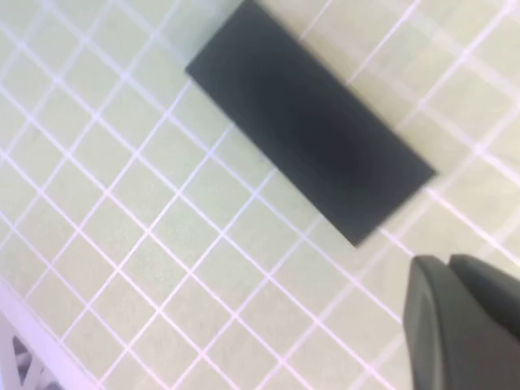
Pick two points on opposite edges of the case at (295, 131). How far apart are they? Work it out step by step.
Real size: about 6.7 cm
Edges: (269, 158), (343, 84)
Size in pixels = sqrt((343 - 269)^2 + (158 - 84)^2) = 105 px
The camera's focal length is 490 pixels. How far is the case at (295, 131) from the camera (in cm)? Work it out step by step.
Distance = focal length * real size / size in pixels = 490 * 6.7 / 105 = 31.3 cm
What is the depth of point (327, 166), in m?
0.320
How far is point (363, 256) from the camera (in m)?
0.360
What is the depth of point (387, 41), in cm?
35.7
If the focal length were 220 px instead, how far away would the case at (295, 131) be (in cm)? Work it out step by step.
Distance = focal length * real size / size in pixels = 220 * 6.7 / 105 = 14.0 cm
